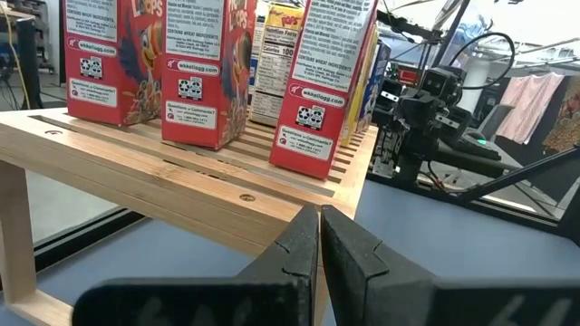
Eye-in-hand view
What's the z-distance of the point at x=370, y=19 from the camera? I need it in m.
around 0.164 m
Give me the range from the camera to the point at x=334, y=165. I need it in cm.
around 24.1 cm
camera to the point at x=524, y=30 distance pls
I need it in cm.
around 408.6 cm
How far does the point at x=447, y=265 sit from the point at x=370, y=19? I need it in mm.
around 421 mm
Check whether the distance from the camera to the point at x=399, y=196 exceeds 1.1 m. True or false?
false
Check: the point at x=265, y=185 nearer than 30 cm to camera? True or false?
true
